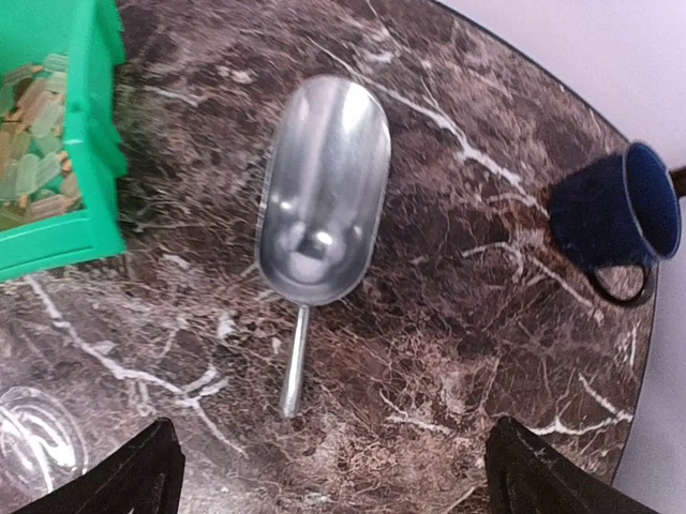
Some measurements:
Query: Would the centre of the photo get closer to the green three-compartment bin at x=79, y=29 if the green three-compartment bin at x=79, y=29 were nudged slightly rightward?
Result: Yes.
Query: Would the dark blue mug get closer to the centre if the camera's view shifted left?
Result: No.
